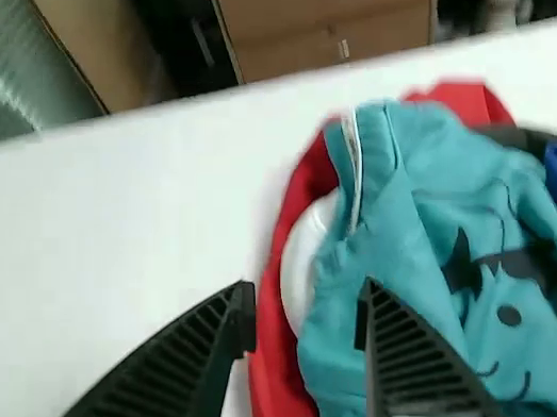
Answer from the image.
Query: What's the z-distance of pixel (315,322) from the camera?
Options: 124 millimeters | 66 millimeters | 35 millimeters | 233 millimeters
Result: 233 millimeters
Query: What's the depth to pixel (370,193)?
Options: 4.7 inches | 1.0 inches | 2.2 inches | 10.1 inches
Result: 10.1 inches
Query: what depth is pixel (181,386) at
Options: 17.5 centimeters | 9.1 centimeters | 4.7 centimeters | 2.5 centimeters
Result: 9.1 centimeters
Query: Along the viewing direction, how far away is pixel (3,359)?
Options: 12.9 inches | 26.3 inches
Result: 12.9 inches
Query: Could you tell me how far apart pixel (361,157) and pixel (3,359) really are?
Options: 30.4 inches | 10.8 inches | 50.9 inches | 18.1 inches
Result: 10.8 inches
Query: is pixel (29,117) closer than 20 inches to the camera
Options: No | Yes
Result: No
